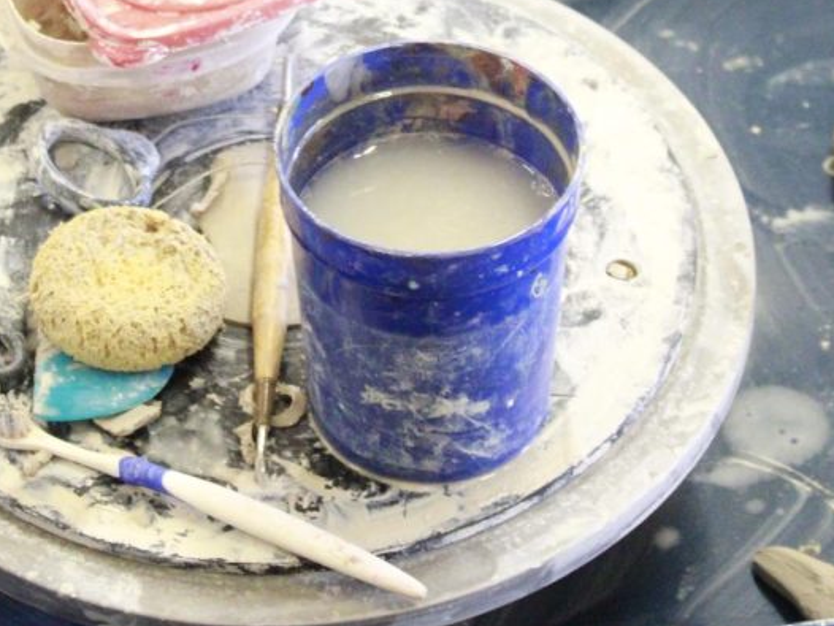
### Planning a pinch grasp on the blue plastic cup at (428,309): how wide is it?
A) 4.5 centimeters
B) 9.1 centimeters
B) 9.1 centimeters

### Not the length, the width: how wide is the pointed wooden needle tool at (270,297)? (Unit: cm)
1.4 centimeters

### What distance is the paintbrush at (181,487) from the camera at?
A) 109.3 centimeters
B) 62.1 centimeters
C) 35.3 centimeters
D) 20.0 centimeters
A) 109.3 centimeters

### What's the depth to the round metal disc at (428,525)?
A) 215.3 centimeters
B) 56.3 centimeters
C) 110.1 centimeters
C) 110.1 centimeters

